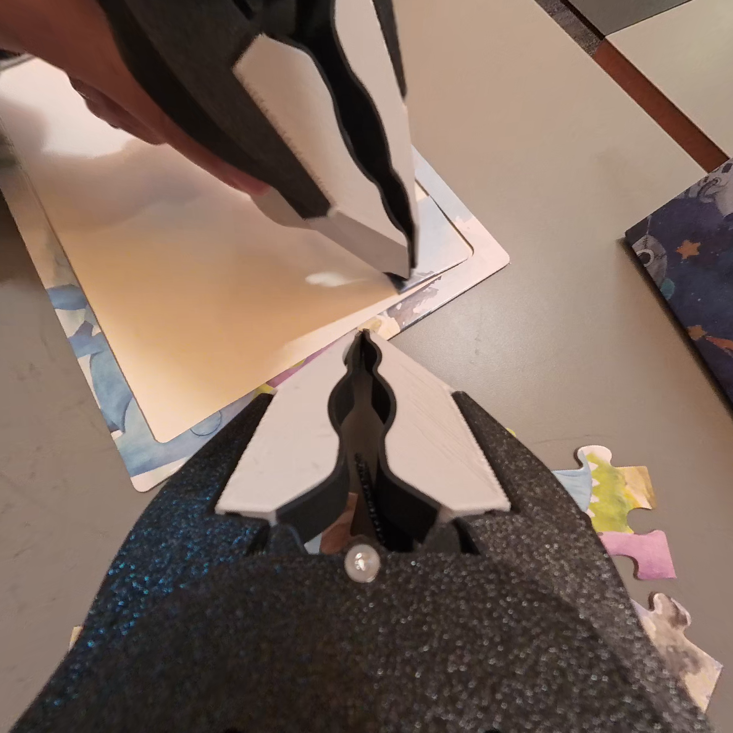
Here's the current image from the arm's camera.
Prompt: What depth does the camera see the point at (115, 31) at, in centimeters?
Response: 6.2 cm

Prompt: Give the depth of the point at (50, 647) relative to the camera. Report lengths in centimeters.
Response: 12.2 cm

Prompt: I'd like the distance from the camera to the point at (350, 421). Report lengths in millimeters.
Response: 146 mm

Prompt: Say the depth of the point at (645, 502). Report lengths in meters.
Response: 0.138 m

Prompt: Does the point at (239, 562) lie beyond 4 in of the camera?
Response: no

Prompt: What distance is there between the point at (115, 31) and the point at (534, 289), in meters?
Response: 0.176 m

